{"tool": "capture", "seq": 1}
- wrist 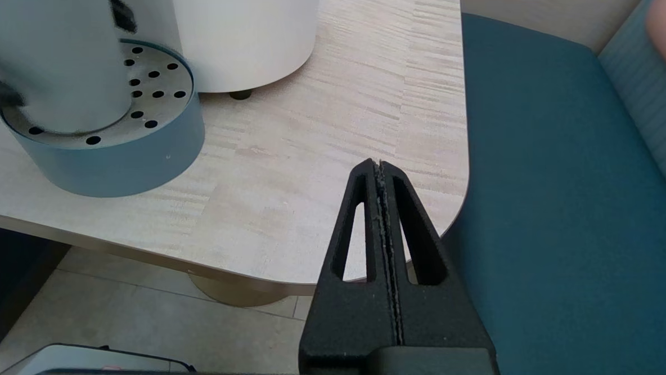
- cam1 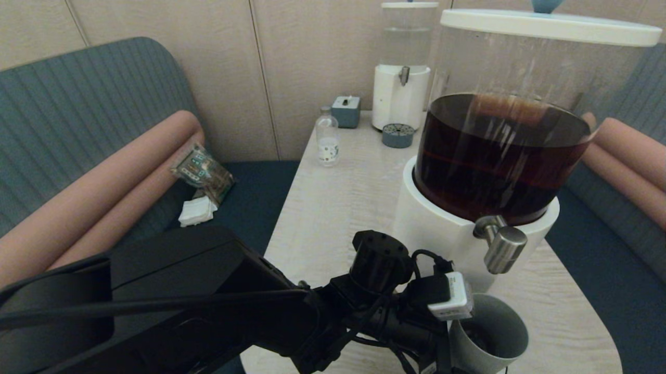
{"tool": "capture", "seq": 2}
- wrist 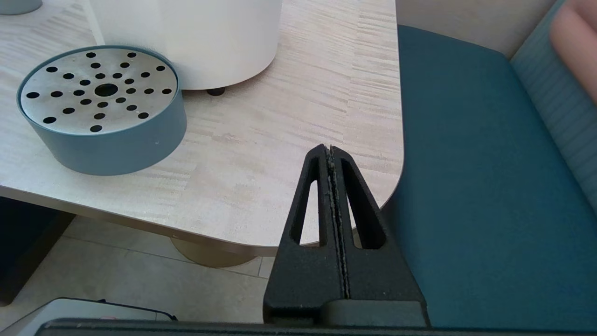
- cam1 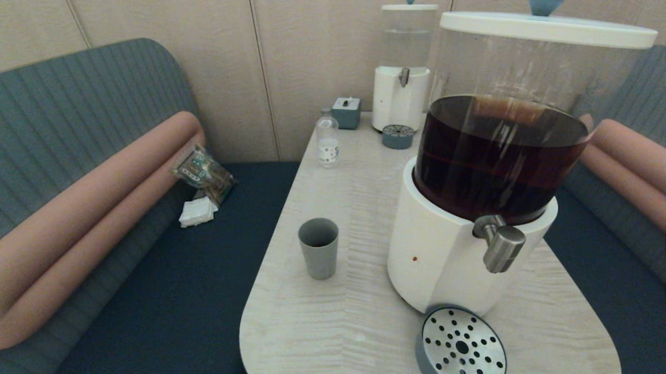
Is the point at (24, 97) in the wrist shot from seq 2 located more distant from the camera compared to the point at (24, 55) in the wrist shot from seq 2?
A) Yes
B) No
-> B) No
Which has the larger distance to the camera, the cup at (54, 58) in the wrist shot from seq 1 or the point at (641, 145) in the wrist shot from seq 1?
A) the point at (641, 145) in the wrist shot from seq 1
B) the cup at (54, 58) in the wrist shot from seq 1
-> A) the point at (641, 145) in the wrist shot from seq 1
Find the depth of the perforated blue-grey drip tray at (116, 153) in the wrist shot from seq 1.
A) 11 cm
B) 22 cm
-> B) 22 cm
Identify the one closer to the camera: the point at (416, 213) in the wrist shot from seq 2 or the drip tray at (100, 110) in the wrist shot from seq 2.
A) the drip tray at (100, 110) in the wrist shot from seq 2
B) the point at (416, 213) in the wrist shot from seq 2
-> A) the drip tray at (100, 110) in the wrist shot from seq 2
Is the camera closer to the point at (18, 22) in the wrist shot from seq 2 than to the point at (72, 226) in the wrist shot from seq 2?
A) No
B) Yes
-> B) Yes
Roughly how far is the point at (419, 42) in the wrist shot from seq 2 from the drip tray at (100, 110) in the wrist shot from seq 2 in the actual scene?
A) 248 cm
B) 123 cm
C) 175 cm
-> B) 123 cm
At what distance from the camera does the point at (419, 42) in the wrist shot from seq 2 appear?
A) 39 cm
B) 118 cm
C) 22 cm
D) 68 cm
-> B) 118 cm
